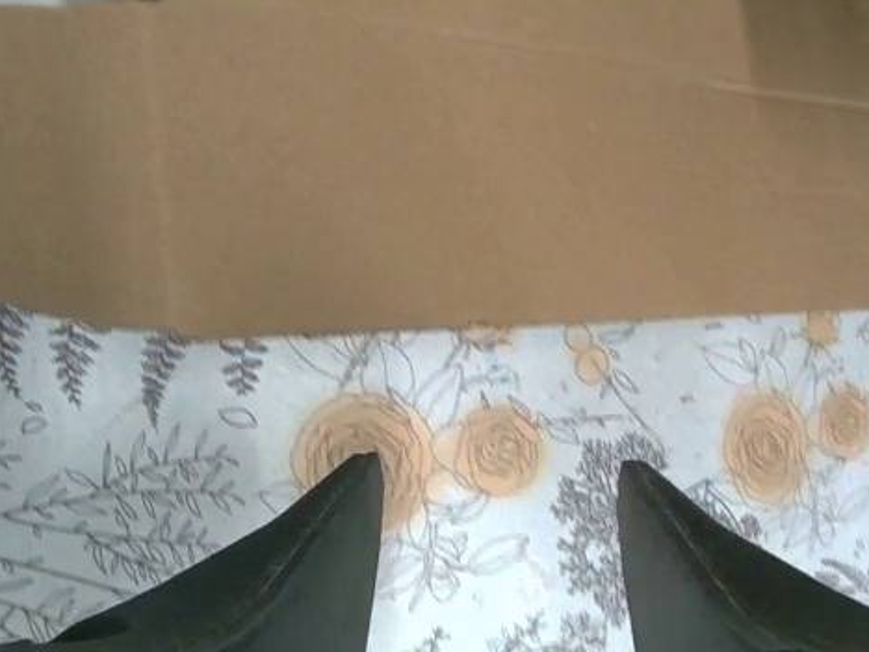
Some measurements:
Where does the plain brown corrugated-cardboard paper box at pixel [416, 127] sit, left or right, with respect to the gripper?
Options: right | left
left
gripper pushed 3 cm where it points... still short of the plain brown corrugated-cardboard paper box?
Options: Yes | No
Yes
